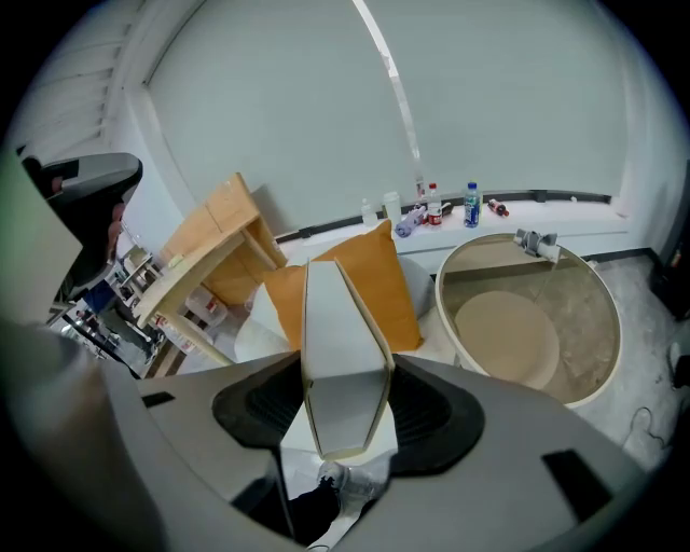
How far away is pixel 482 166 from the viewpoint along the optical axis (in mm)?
589

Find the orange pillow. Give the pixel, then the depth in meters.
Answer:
(371, 286), 0.429 meters

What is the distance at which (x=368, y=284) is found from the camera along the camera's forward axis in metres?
0.429

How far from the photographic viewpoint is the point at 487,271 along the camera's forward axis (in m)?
0.538

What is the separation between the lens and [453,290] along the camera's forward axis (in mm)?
570

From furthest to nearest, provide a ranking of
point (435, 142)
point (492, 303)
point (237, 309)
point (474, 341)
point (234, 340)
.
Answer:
1. point (237, 309)
2. point (234, 340)
3. point (435, 142)
4. point (492, 303)
5. point (474, 341)

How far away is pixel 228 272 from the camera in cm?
129.3

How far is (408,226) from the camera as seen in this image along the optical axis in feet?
2.491

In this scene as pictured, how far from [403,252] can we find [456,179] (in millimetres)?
493

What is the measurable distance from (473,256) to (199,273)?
1116 millimetres

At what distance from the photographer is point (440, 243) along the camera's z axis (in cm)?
75.7

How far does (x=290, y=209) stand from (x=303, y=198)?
0.130 metres

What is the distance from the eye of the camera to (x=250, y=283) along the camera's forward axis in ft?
4.307

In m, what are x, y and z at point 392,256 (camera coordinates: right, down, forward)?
(0.125, -0.050, 0.421)

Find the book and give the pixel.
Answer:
[343,346]

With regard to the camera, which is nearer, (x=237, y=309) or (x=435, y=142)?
(x=435, y=142)

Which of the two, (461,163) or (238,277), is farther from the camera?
(238,277)

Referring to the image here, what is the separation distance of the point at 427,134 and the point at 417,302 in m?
0.776

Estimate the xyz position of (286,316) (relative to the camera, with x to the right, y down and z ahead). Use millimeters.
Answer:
(-216, 151, 557)
